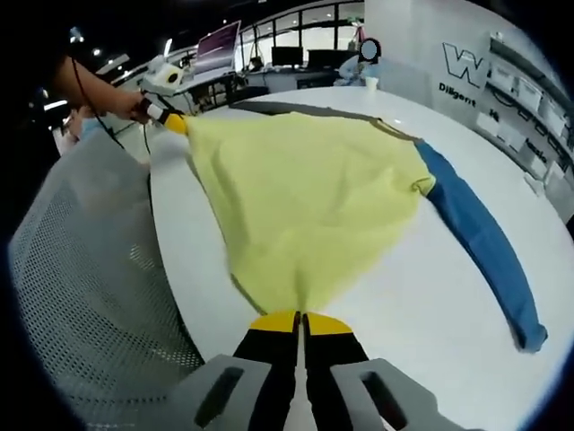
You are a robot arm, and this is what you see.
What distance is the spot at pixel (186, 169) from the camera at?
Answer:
Roughly 265 mm.
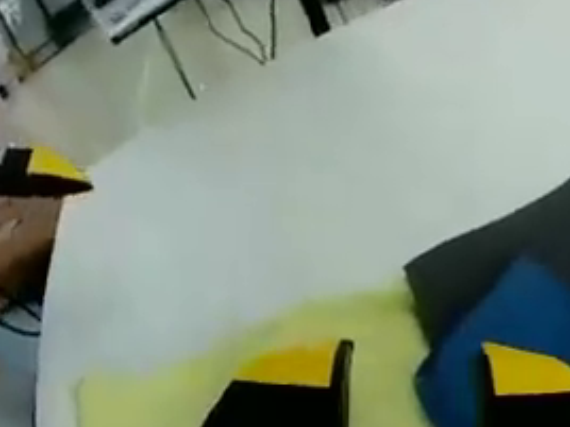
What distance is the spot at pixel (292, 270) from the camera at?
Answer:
Roughly 262 mm.
